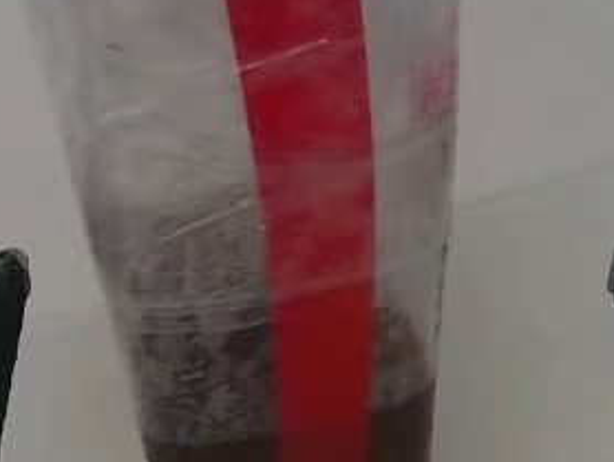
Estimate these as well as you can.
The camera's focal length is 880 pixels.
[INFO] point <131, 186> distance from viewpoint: 98 mm
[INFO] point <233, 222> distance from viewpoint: 101 mm
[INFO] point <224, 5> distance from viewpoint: 87 mm
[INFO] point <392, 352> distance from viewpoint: 120 mm
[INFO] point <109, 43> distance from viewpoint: 88 mm
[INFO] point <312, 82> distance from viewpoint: 93 mm
